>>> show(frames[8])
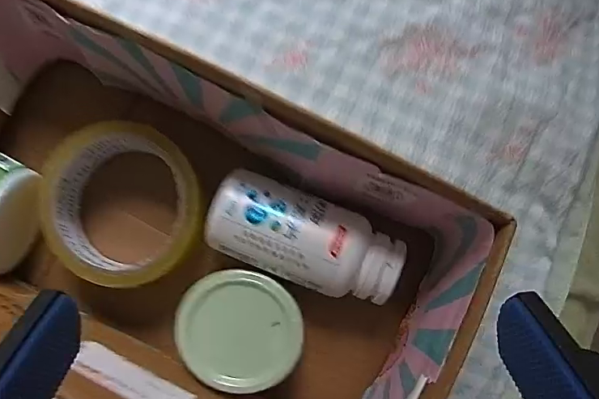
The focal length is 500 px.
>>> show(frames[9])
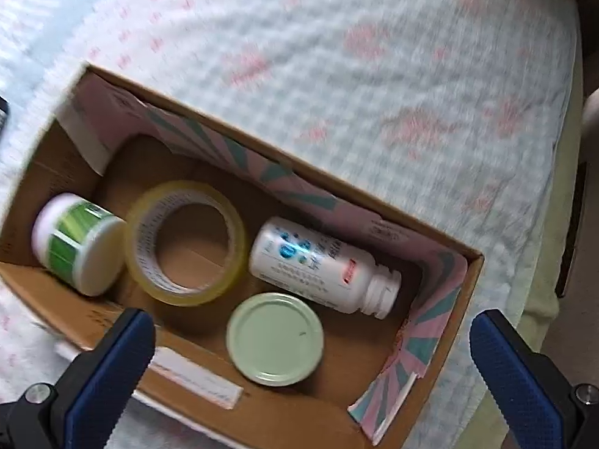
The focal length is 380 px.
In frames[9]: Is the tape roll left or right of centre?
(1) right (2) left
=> (2) left
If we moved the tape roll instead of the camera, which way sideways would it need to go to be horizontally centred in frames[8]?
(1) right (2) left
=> (1) right
